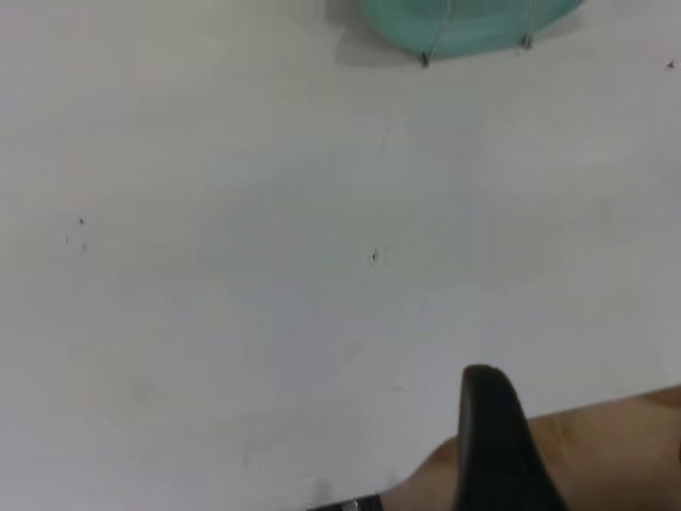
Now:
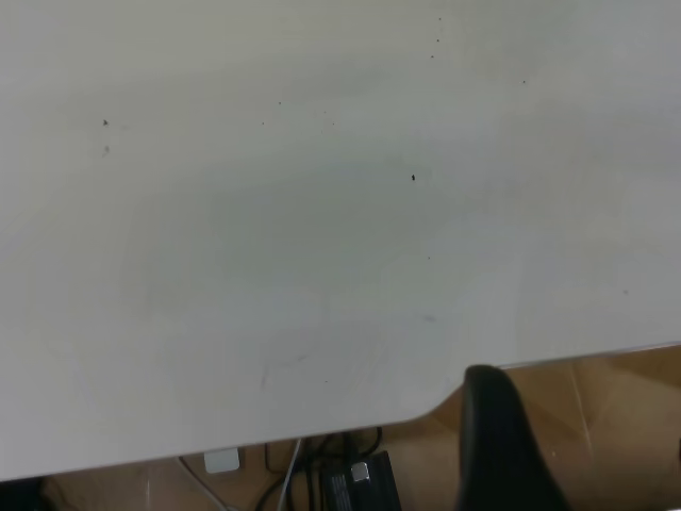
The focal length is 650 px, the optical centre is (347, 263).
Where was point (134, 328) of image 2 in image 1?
[121, 427]
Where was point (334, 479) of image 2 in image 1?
out of view
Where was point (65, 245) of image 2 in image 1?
[50, 348]
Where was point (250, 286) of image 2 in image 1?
[231, 378]
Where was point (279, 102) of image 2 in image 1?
[249, 195]
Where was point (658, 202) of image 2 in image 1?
[607, 274]
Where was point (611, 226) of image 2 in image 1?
[565, 299]
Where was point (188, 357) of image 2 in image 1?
[175, 452]
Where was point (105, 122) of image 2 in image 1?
[81, 221]
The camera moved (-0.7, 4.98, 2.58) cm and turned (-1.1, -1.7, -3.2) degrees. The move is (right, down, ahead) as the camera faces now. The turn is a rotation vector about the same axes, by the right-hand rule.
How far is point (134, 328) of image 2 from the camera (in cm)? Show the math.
Match in image 1: (121, 427)
Lens distortion: small
Corrected for the turn = (121, 427) rotated by (1.1, 1.7, 3.2) degrees = (135, 400)
Shift in y = 400 − 328 = 72 px
Pixels from centre = 400 − 263 = 137 px
Depth = (focal length × move down − pixels from centre × move ahead) ÷ shift = (650 × 4.98 − 137 × 2.58) ÷ 72 = (3237 − 353.46) ÷ 72 = 2883.54 ÷ 72 = 40.0 cm
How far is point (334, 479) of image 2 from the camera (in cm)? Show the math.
Match in image 1: out of view, so can't triangulate
Estimated depth ≈ 119.7 cm
